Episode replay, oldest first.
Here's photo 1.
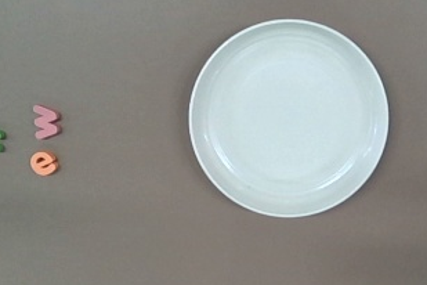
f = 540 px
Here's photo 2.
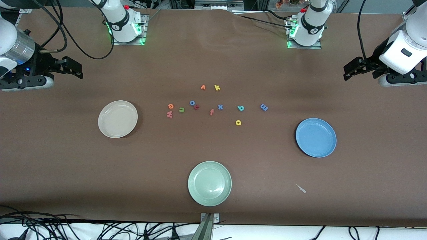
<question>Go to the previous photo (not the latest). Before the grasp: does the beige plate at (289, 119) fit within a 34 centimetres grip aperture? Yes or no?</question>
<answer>Yes.</answer>
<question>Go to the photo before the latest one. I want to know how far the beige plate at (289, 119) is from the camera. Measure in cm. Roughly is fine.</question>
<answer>Close to 55 centimetres.</answer>
